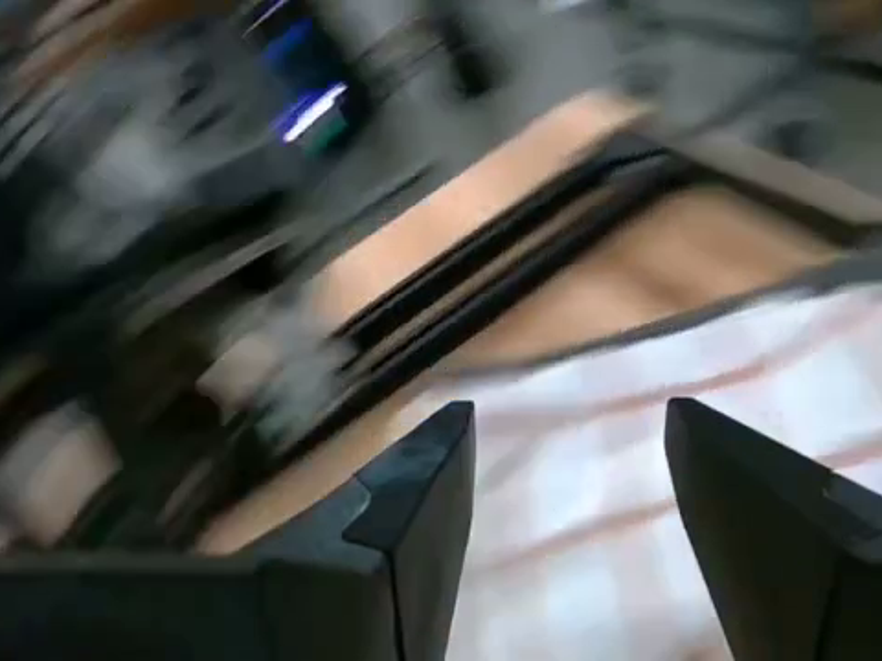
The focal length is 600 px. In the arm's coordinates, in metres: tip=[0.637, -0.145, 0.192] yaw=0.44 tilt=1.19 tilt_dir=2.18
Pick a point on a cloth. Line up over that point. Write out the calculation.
Cloth: at (831, 399)
Going straight down, the gripper lands at: (705, 656)
Offset right in the picture: about 0.071 m
Offset up in the picture: about 0.087 m
Picture right, in the arm's axes = (cos(yaw), sin(yaw)) = (cos(0.44), sin(0.44)) = (0.905, 0.426)
Picture up, in the arm's axes = (-sin(yaw), cos(yaw)) = (-0.426, 0.905)
Move = offset right * picture right + offset up * picture up = 0.071 * (0.905, 0.426) + 0.087 * (-0.426, 0.905) = (0.027, 0.109) m
Target = tip + move = (0.637, -0.145) + (0.027, 0.109) = (0.664, -0.036) m
Distance to move = sqrt(0.027^2 + 0.109^2) = 0.112 m
Already lined up (within 0.02 m)? 0.112 >= 0.02, so no
